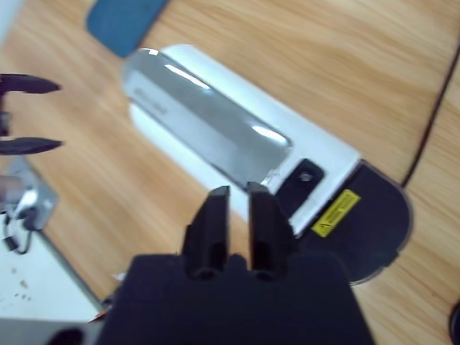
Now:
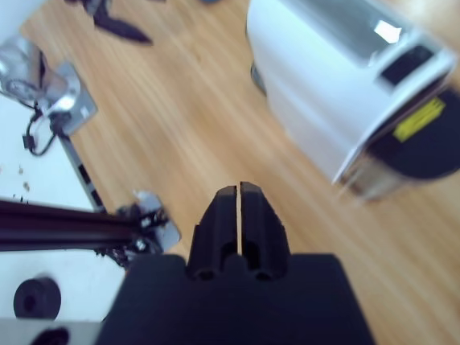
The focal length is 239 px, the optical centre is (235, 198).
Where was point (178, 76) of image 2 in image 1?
[119, 146]
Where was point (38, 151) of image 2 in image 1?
[22, 249]
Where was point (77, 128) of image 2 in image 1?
[46, 219]
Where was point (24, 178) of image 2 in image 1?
[19, 277]
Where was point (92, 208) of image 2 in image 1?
[84, 294]
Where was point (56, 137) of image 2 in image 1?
[32, 232]
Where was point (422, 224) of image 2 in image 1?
hidden
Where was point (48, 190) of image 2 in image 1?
[42, 284]
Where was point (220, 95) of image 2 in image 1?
[164, 157]
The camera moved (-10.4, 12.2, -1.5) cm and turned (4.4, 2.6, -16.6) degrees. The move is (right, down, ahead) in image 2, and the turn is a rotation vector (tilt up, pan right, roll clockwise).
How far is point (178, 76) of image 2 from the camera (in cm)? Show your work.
In image 1: (119, 146)
Lens distortion: small
Without the rotation = (119, 146) rotated by (-4.4, -2.6, 16.6) degrees = (125, 131)
Shift in y = 131 - 76 = 55 px
Pixels from centre = 131 - 198 = -67 px
Depth = (focal length * move down - pixels from centre * move ahead) / shift = (239 * 12.2 - (-67) * (-1.5)) / 55 = (2915.8 - 100.5) / 55 = 2815.3 / 55 = 51.2 cm
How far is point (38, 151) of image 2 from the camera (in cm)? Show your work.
In image 1: (22, 249)
Lens distortion: small
Without the rotation = (22, 249) rotated by (-4.4, -2.6, 16.6) degrees = (-9, 202)
Shift in y = 202 - 151 = 51 px
Pixels from centre = 202 - 198 = 4 px
Depth = (focal length * move down - pixels from centre * move ahead) / shift = (239 * 12.2 - 4 * (-1.5)) / 51 = (2915.8 - (-6)) / 51 = 2921.8 / 51 = 57.3 cm
